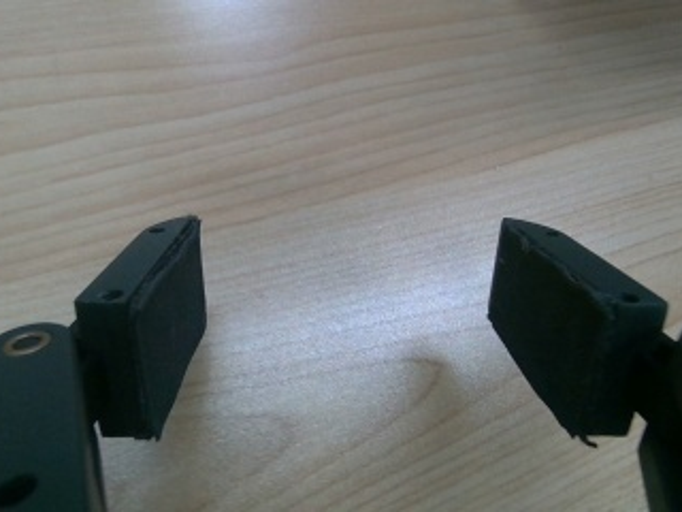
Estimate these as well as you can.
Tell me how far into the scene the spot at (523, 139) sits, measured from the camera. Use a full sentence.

The spot at (523, 139) is at a depth of 165 mm.

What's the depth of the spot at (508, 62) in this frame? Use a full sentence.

The range from the camera to the spot at (508, 62) is 187 mm.

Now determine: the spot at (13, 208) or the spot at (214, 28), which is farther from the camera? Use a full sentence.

Out of the spot at (13, 208) and the spot at (214, 28), the one further from the camera is the spot at (214, 28).

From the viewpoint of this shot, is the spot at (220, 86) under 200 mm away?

yes

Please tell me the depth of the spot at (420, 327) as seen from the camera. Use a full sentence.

Looking through the camera, the spot at (420, 327) is about 121 mm away.

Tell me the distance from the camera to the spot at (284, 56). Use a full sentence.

From the lens, the spot at (284, 56) is about 169 mm away.

